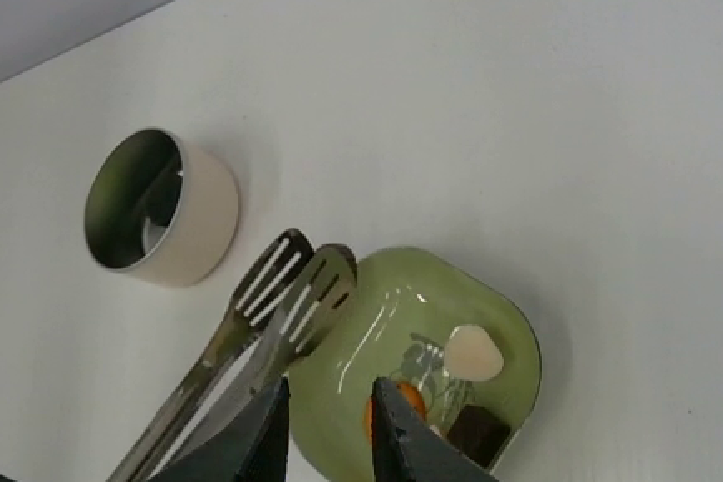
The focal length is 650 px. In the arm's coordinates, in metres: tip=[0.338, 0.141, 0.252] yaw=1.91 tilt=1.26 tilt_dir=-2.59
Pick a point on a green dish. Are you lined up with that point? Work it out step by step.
Green dish: pixel (411, 301)
Spot straight below the gripper: (579, 459)
Error right in the picture ~ -0.088 m
Error up in the picture ~ 0.099 m
Picture right, in the arm's axes = (cos(yaw), sin(yaw)) = (cos(1.91), sin(1.91)) = (-0.333, 0.943)
Picture up, in the arm's axes = (-sin(yaw), cos(yaw)) = (-0.943, -0.333)
Move = error right * picture right + error up * picture up = -0.088 * (-0.333, 0.943) + 0.099 * (-0.943, -0.333) = (-0.064, -0.116) m
Goal = tip + move = (0.338, 0.141) + (-0.064, -0.116) = (0.274, 0.025) m
Distance to move = sqrt((-0.064)**2 + (-0.116)**2) = 0.132 m
Lined up (within 0.02 m)? 0.132 >= 0.02, so no
